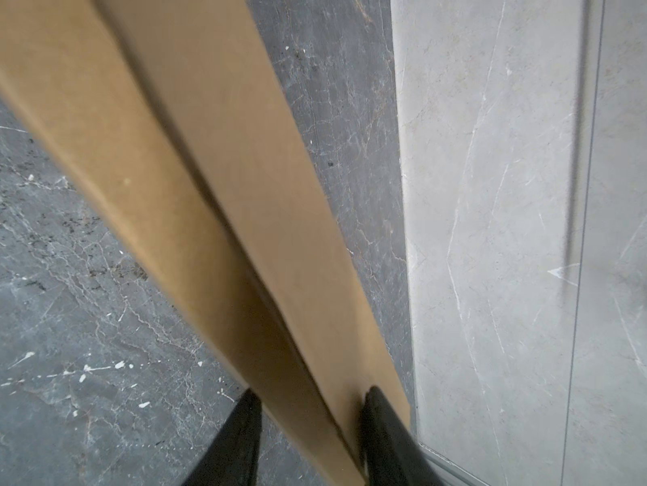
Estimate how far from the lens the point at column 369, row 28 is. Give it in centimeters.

36.2 centimeters

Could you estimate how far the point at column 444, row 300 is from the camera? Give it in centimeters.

51.1 centimeters

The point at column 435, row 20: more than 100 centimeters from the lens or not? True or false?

false

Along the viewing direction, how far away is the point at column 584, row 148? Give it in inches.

13.6 inches

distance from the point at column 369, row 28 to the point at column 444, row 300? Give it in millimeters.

424 millimeters

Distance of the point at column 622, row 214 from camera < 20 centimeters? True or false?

false

